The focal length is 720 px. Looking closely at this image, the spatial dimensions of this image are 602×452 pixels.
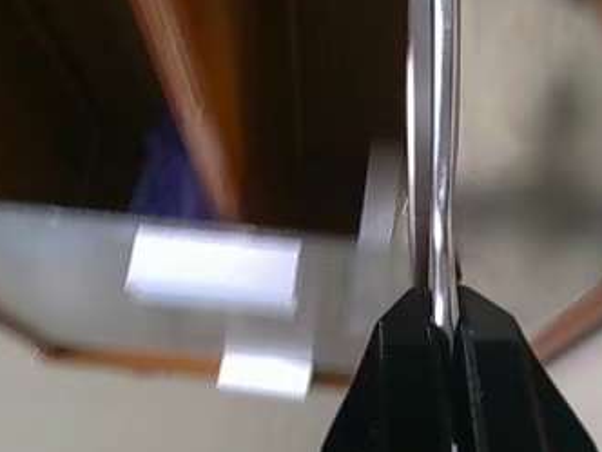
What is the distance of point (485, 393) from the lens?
79 millimetres

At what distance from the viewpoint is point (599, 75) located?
0.388 feet

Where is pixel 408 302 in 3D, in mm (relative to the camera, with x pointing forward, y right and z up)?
(102, 16, -11)

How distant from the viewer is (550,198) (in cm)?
12.7

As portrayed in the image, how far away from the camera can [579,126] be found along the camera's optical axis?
0.394ft

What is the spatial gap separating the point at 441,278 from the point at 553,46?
0.044 meters

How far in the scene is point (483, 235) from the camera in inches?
5.13

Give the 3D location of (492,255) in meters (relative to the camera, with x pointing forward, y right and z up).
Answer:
(0.134, 0.037, -0.005)

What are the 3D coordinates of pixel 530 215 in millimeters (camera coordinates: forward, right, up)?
(129, 42, 2)

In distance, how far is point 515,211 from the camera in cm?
12.8

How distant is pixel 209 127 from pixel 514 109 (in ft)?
0.473

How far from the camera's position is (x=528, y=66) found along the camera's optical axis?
11.3cm

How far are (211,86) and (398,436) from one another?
0.176m

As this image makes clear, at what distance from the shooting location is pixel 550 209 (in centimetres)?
12.9

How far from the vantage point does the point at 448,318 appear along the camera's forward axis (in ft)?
0.314
